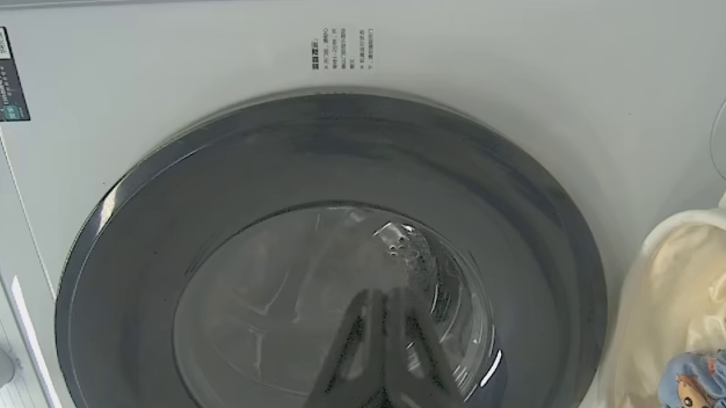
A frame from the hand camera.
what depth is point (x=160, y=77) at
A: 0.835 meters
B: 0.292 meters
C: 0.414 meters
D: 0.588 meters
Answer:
C
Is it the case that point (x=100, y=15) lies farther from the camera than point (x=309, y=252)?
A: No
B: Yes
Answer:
A
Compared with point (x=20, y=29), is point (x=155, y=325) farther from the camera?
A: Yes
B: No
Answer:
A
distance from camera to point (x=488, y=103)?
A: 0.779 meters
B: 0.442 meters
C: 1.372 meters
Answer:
B
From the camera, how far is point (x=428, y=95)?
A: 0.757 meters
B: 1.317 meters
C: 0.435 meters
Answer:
C
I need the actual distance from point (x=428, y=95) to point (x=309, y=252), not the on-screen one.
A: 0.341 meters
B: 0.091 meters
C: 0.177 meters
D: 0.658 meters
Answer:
C
